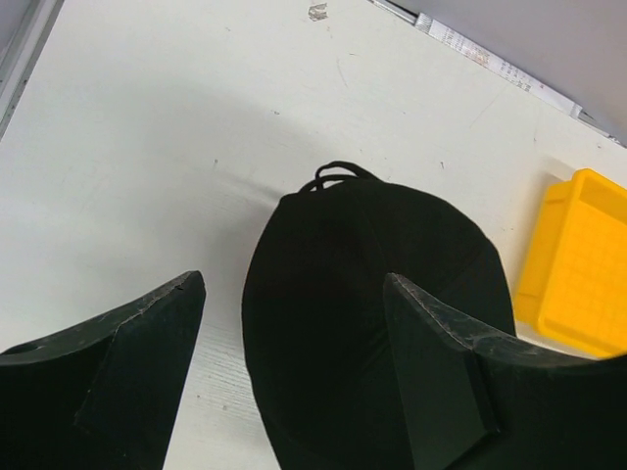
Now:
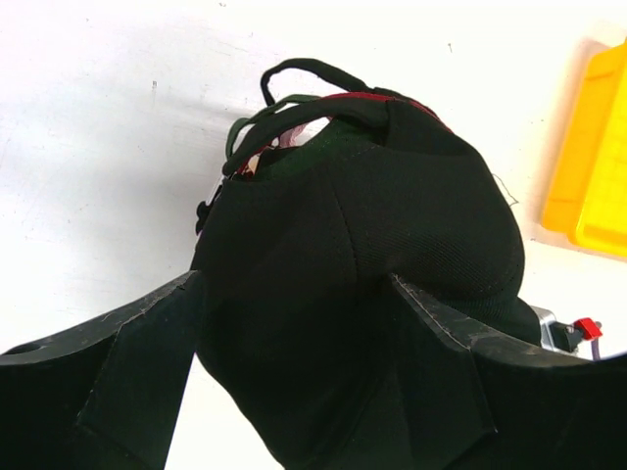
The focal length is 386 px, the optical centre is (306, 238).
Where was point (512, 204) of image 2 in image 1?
hidden
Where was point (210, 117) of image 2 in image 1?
[253, 192]
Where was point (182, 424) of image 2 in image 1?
[180, 459]
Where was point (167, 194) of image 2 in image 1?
[208, 247]
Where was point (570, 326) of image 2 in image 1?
hidden
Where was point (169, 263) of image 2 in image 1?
hidden
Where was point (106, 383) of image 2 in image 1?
on the gripper
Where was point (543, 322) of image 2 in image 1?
hidden
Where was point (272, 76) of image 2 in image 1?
[305, 168]
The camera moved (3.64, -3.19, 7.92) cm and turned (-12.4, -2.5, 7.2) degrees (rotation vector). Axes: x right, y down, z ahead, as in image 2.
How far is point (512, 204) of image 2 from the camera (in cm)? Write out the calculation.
In image 1: hidden, so can't triangulate
Estimated depth ≈ 47.5 cm
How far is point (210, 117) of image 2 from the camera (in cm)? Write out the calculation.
In image 1: (253, 192)
Lens distortion: small
Without the rotation = (253, 192) rotated by (12.4, 2.5, -7.2) degrees = (257, 111)
Disparity in x = 257 − 210 = 47 px
Pixels from centre = 257 − 306 = -49 px
Depth = (focal length × move right − pixels from centre × move ahead) ÷ disparity = (386 × 3.64 − (-49) × 7.92) ÷ 47 = (1405.04 − (-388.08)) ÷ 47 = 1793.12 ÷ 47 = 38.2 cm
